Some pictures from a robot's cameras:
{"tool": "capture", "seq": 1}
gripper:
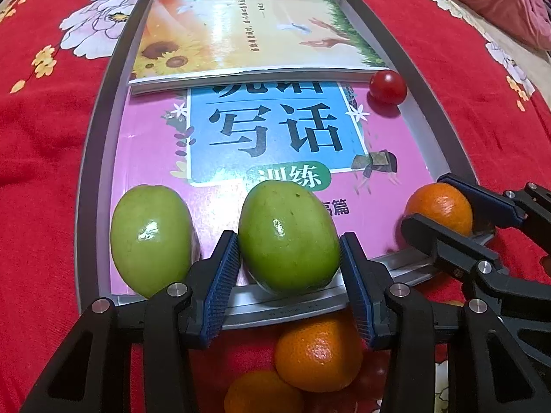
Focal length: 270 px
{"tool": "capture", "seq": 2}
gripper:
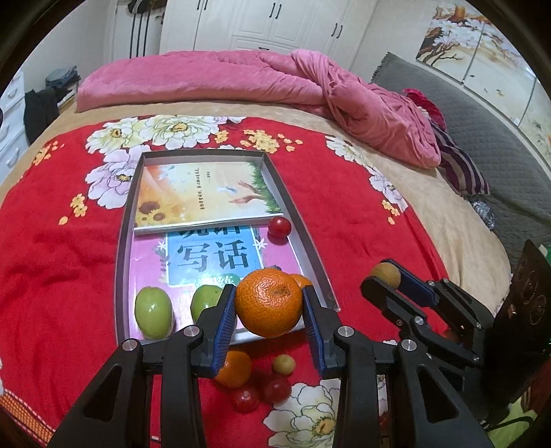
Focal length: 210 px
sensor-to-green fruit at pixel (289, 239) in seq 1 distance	99 millimeters.
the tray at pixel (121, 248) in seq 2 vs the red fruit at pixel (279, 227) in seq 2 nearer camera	The tray.
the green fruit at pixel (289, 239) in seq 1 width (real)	42 millimeters.
